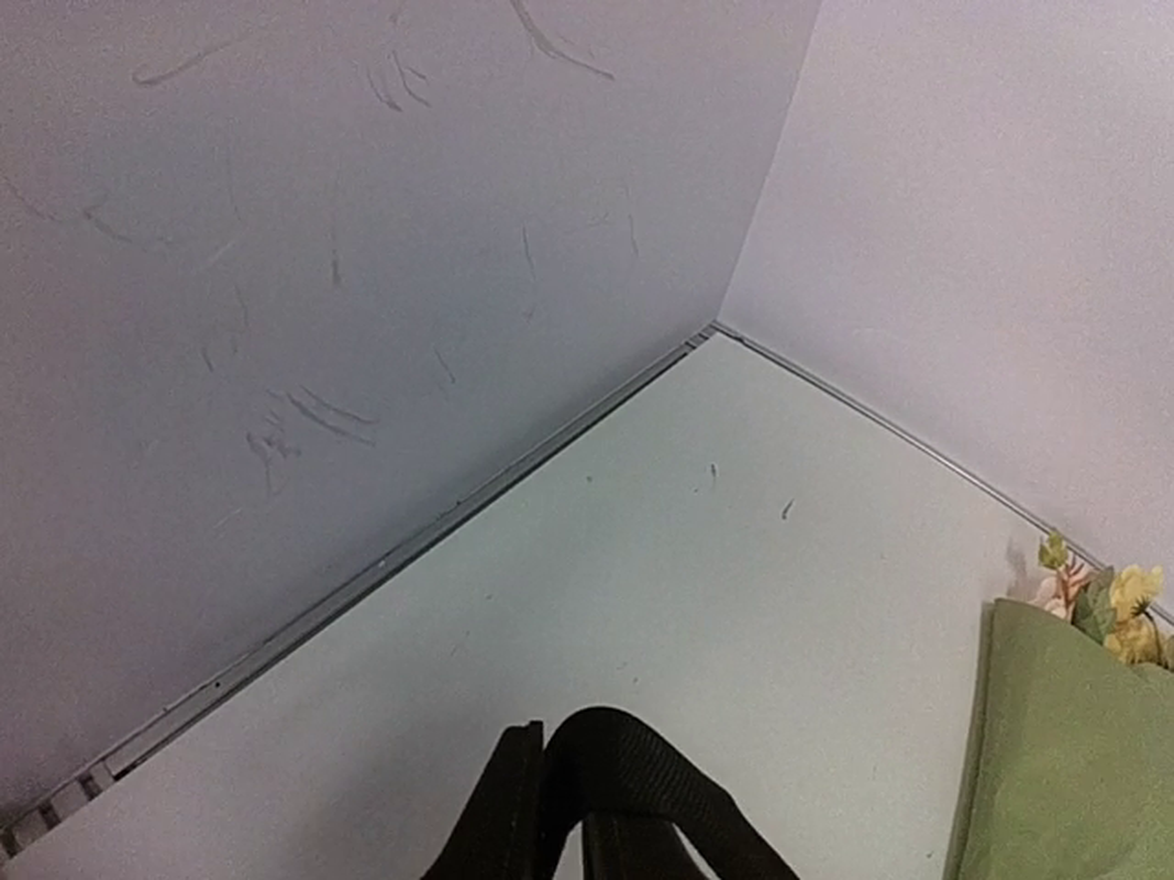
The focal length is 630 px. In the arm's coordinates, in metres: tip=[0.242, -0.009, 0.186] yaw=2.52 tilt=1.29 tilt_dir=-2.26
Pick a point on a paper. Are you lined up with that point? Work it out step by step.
Paper: pixel (1064, 761)
Going straight down, the gripper lands at: (471, 875)
Offset right in the picture ≈ 0.325 m
Offset up in the picture ≈ 0.019 m
Picture right, in the arm's axes = (cos(yaw), sin(yaw)) = (cos(2.52), sin(2.52)) = (-0.813, 0.582)
Picture up, in the arm's axes = (-sin(yaw), cos(yaw)) = (-0.582, -0.813)
Move = offset right × picture right + offset up × picture up = 0.325 × (-0.813, 0.582) + 0.019 × (-0.582, -0.813) = (-0.275, 0.174) m
New position = tip + move = (0.242, -0.009) + (-0.275, 0.174) = (-0.033, 0.165) m
Length of the move = √((-0.275)² + 0.174²) = 0.325 m
Lined up (within 0.02 m)? 0.325 ≥ 0.02, so no
